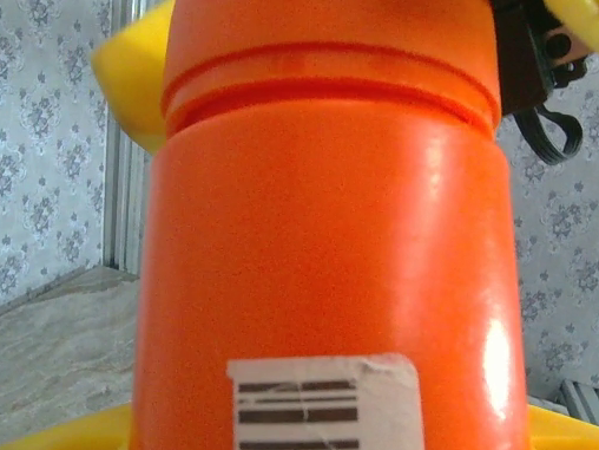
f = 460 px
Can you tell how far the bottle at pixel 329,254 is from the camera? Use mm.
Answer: approx. 49 mm
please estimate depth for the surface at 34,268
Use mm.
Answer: approx. 641 mm
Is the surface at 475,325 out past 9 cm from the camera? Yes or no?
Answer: no
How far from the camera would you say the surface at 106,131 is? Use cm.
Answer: approx. 72.0 cm
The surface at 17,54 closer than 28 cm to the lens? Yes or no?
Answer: no
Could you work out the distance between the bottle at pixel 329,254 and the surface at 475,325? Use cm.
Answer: approx. 1.9 cm
